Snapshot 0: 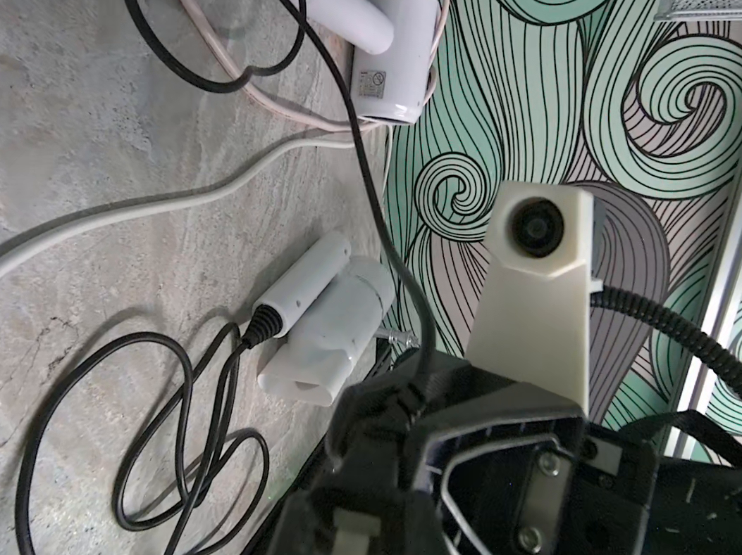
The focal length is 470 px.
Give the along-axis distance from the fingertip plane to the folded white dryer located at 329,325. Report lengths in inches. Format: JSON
{"result_in": 10.5}

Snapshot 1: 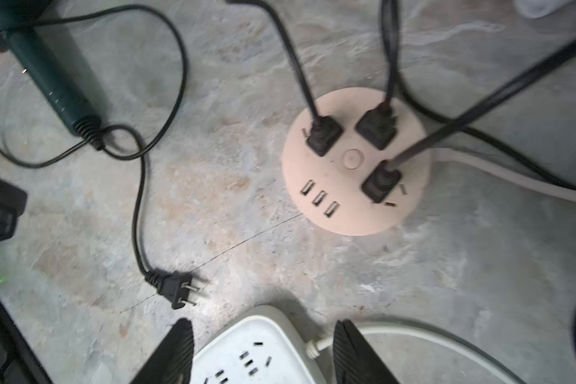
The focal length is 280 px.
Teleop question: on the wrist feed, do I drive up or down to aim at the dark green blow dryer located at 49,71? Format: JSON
{"result": "up"}

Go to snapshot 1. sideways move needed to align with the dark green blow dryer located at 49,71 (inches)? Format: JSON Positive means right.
{"right_in": -8.9}

